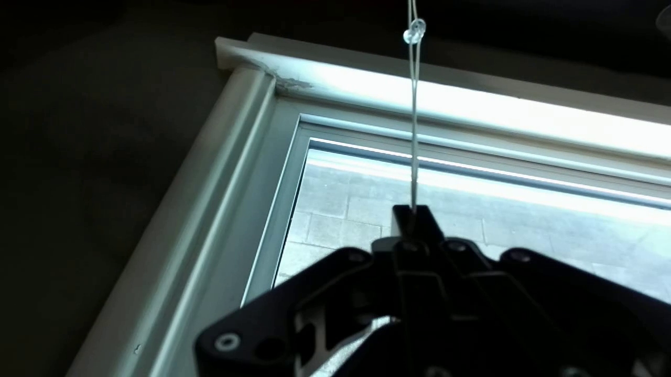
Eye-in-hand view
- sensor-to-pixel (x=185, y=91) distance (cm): 47
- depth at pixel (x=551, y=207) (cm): 53
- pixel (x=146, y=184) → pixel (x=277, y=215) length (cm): 13
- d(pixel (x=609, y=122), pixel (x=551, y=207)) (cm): 13
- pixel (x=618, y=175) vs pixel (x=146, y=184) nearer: pixel (x=146, y=184)
